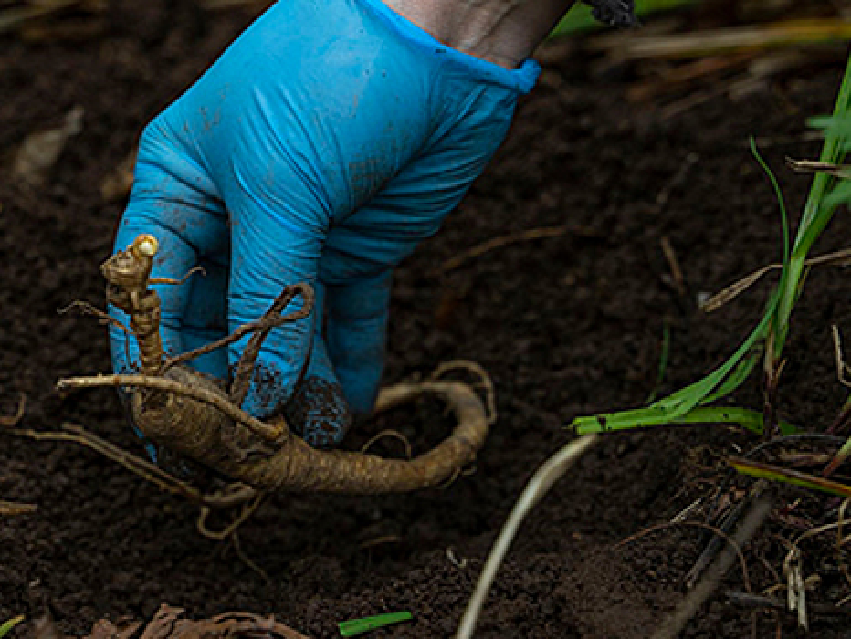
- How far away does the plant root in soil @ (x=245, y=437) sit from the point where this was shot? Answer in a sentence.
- The distance from the camera to the plant root in soil @ (x=245, y=437) comes out to 0.521 metres.
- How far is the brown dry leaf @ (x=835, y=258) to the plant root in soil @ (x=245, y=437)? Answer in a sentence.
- The direct distance between the brown dry leaf @ (x=835, y=258) and the plant root in soil @ (x=245, y=437) works out to 0.196 metres.
